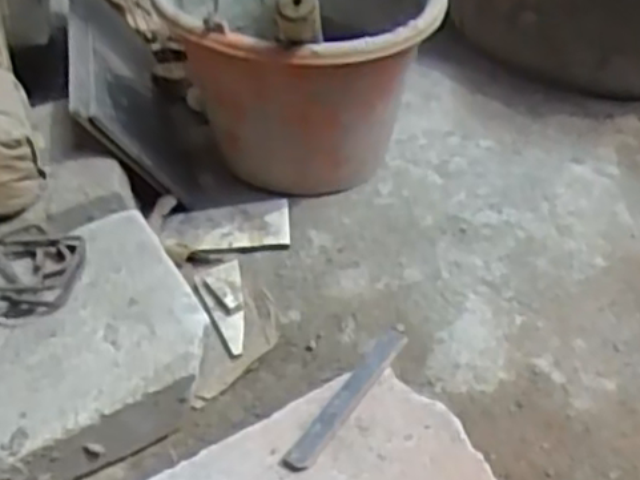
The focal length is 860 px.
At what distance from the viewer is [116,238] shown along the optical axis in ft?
2.555

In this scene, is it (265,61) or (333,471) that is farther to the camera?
(265,61)

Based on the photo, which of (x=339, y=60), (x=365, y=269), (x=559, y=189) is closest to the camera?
(x=339, y=60)

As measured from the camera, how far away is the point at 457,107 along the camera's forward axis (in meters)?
1.054

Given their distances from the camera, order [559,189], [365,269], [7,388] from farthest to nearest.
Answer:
[559,189]
[365,269]
[7,388]

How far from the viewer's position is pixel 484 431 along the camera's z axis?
696mm

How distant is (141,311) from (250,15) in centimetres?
39.4

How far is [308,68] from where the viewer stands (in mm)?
756

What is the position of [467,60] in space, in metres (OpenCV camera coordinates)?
(0.203, -0.245, 1.181)

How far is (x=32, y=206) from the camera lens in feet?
2.669

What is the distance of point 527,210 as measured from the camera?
899 mm

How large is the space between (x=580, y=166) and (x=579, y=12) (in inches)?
8.05

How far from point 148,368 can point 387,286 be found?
0.248 metres

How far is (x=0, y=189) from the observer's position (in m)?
0.785

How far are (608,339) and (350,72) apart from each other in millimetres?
340

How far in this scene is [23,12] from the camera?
1.044m

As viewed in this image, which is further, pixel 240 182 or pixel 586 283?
pixel 240 182

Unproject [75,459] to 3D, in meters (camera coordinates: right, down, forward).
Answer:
(-0.190, 0.171, 0.667)

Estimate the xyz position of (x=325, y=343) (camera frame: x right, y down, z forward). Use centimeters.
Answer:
(0.5, 9.4, 76.7)

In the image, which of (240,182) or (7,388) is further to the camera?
(240,182)

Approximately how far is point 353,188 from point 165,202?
0.644 feet

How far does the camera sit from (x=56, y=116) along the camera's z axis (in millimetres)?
921

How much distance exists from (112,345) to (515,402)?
1.114ft
